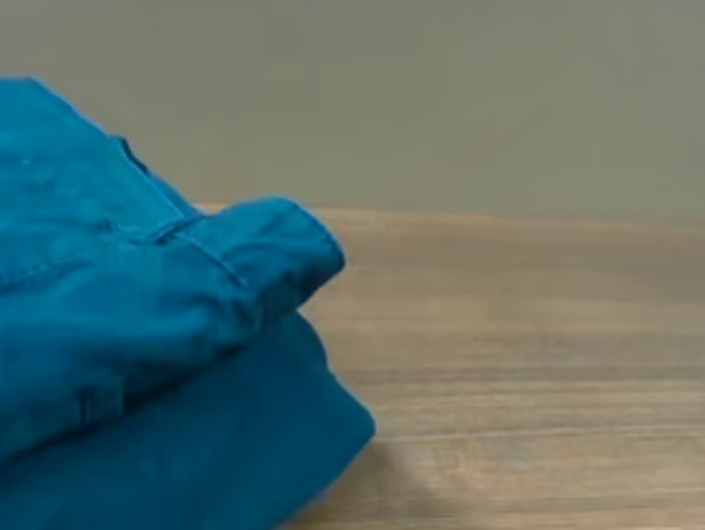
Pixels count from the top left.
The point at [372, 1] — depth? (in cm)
55.4 cm
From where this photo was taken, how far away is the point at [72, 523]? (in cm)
22.4 cm
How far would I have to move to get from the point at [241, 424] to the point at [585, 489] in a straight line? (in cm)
17.8 cm
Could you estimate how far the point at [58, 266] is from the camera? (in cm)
23.1 cm
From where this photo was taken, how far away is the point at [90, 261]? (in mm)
236 mm
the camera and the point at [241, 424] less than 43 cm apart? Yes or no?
Yes
